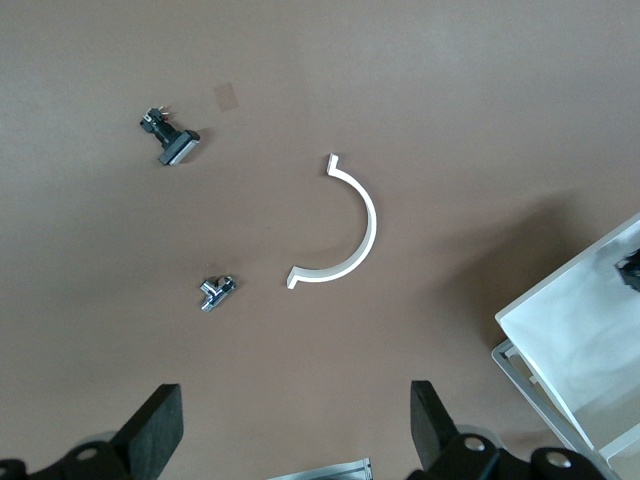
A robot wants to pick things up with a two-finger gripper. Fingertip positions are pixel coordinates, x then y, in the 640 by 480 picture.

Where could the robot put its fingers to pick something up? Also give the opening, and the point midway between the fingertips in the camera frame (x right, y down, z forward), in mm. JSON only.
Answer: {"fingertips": [[356, 236], [376, 242]], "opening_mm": 31, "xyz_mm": [62, -7, 548]}

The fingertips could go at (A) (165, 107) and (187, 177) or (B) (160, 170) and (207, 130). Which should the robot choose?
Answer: B

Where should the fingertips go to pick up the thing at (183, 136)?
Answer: [[139, 115], [193, 155]]

